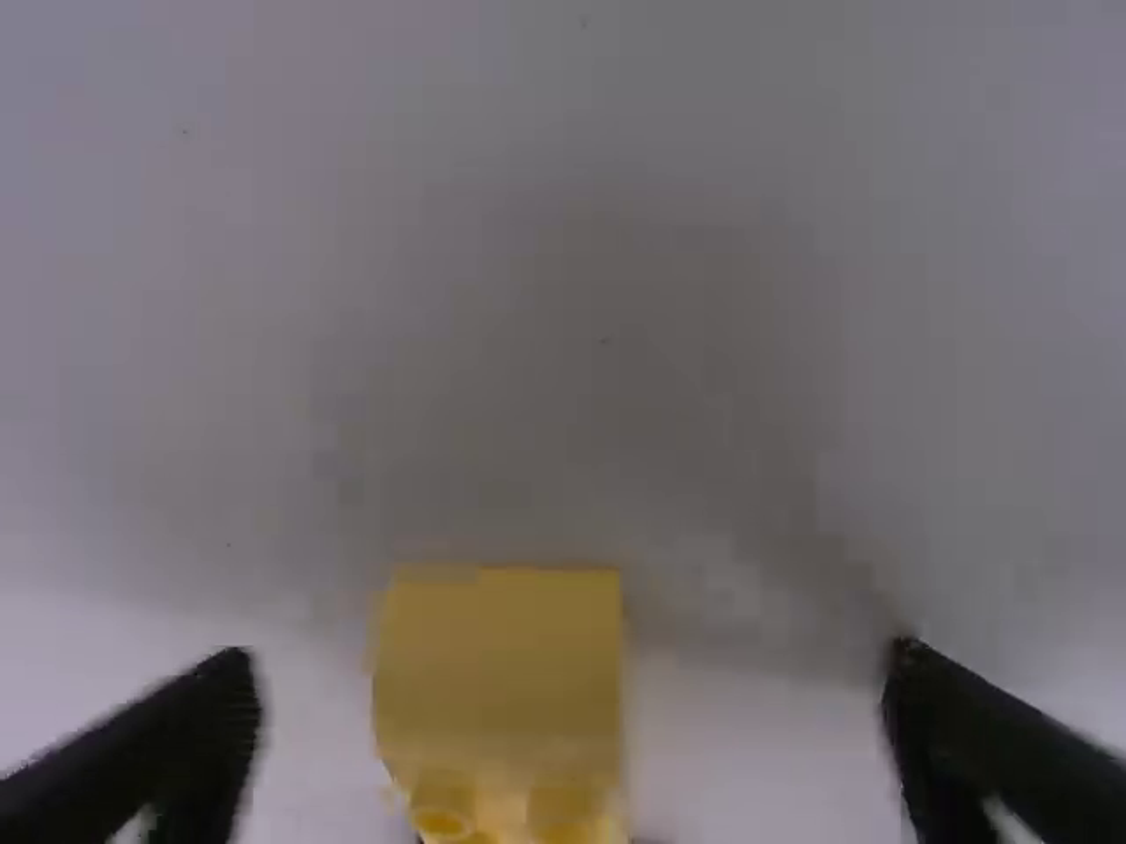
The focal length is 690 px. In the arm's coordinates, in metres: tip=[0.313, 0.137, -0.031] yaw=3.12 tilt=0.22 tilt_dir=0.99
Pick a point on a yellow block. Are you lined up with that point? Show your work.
Yellow block: at (504, 688)
Where the gripper would land: (570, 682)
Error right in the picture ≈ -0.007 m
Error up in the picture ≈ 0.007 m
Picture right, in the arm's axes = (cos(yaw), sin(yaw)) = (cos(3.12), sin(3.12)) = (-1.000, 0.022)
Picture up, in the arm's axes = (-sin(yaw), cos(yaw)) = (-0.022, -1.000)
Move = error right · picture right + error up · picture up = -0.007 · (-1.000, 0.022) + 0.007 · (-0.022, -1.000) = (0.007, -0.007) m
Goal = tip + move = (0.313, 0.137) + (0.007, -0.007) = (0.320, 0.130) m
Length of the move = √(0.007² + (-0.007)²) = 0.010 m
Lined up (within 0.02 m)? 0.010 < 0.02, so yes
